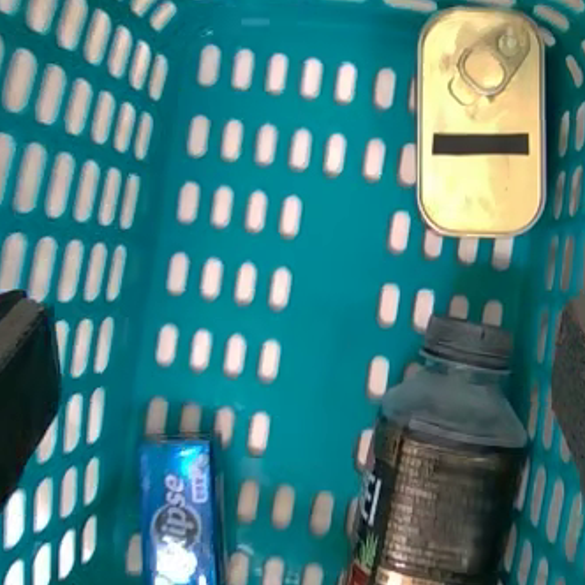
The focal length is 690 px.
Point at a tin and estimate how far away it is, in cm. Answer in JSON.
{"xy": [481, 164], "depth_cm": 30.4}
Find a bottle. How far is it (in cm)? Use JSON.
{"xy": [429, 545], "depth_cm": 28.1}
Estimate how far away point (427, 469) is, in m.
0.282
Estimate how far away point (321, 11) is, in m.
0.340
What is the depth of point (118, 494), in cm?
35.2
